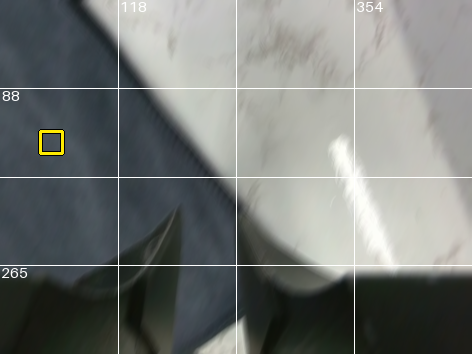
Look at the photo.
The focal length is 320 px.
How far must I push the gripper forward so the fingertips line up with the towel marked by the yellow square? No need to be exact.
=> 0.08 meters
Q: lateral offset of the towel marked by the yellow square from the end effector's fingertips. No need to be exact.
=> 0.11 meters left
